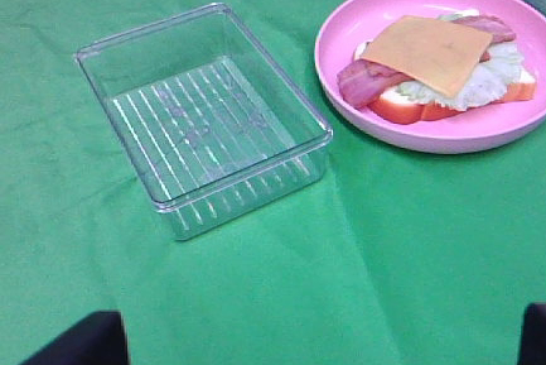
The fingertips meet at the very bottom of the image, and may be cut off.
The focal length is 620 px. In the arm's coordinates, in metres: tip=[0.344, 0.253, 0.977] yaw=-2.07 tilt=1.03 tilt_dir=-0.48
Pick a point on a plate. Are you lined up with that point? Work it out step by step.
Plate: at (487, 126)
Going straight down, the gripper lands: below the image
Offset right in the image ~ 0.133 m
Offset up in the image ~ 0.298 m
Image right, in the arm's axes = (cos(yaw), sin(yaw)) = (cos(-2.07), sin(-2.07)) = (-0.479, -0.878)
Image up, in the arm's axes = (-sin(yaw), cos(yaw)) = (0.878, -0.479)
Move = offset right * image right + offset up * image up = 0.133 * (-0.479, -0.878) + 0.298 * (0.878, -0.479) = (0.198, -0.260) m
New position = tip + move = (0.344, 0.253) + (0.198, -0.260) = (0.542, -0.007) m
Distance to move = sqrt(0.198**2 + (-0.260)**2) = 0.327 m
Lined up (within 0.02 m)? 0.327 >= 0.02, so no
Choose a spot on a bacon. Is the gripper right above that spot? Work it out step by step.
Bacon: at (363, 81)
Going straight down, the gripper lands: below the image
Offset right in the image ~ 0.034 m
Offset up in the image ~ 0.334 m
Image right, in the arm's axes = (cos(yaw), sin(yaw)) = (cos(-2.07), sin(-2.07)) = (-0.479, -0.878)
Image up, in the arm's axes = (-sin(yaw), cos(yaw)) = (0.878, -0.479)
Move = offset right * image right + offset up * image up = 0.034 * (-0.479, -0.878) + 0.334 * (0.878, -0.479) = (0.277, -0.190) m
New position = tip + move = (0.344, 0.253) + (0.277, -0.190) = (0.621, 0.063) m
Distance to move = sqrt(0.277**2 + (-0.190)**2) = 0.336 m
Lined up (within 0.02 m)? 0.336 >= 0.02, so no
